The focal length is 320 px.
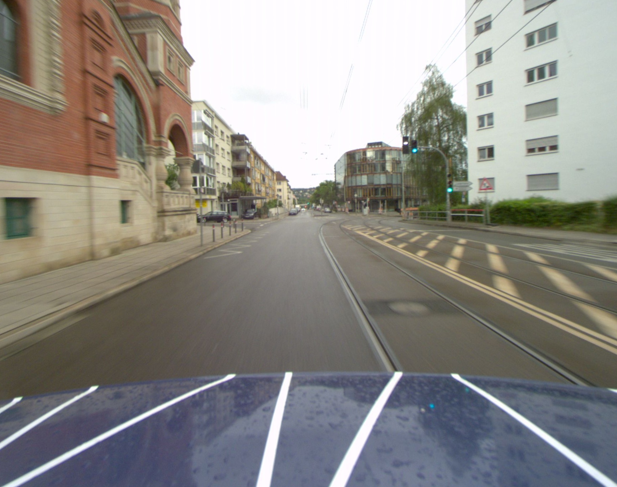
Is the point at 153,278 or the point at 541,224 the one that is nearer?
the point at 153,278

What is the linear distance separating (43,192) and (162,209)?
22.7ft

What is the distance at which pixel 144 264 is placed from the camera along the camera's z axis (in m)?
9.93

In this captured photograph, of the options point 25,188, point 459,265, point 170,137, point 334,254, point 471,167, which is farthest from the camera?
point 471,167

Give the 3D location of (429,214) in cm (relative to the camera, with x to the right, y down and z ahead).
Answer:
(1197, -304, 3314)

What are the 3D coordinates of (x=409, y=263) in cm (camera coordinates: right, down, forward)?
(276, 52, 939)

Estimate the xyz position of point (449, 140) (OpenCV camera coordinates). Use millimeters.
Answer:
(14097, -10495, 32758)

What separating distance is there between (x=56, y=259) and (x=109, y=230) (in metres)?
2.32

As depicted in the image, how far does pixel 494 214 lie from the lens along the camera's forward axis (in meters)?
22.4

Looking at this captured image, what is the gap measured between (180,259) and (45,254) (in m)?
3.78

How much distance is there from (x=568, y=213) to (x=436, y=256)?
33.7ft

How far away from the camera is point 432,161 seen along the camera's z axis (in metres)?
35.2

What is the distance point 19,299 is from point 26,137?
4.00m

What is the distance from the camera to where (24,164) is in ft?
23.7

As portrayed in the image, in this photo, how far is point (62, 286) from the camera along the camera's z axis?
7.29 m

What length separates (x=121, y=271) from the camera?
894cm

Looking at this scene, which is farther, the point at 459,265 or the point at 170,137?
the point at 170,137

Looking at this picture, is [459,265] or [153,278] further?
[459,265]

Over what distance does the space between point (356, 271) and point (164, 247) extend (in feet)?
30.3

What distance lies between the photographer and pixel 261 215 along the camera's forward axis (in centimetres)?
5017

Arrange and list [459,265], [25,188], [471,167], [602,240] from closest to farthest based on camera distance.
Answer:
[25,188], [459,265], [602,240], [471,167]

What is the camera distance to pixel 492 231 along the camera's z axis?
19217 mm

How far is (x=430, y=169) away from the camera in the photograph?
35.9 meters
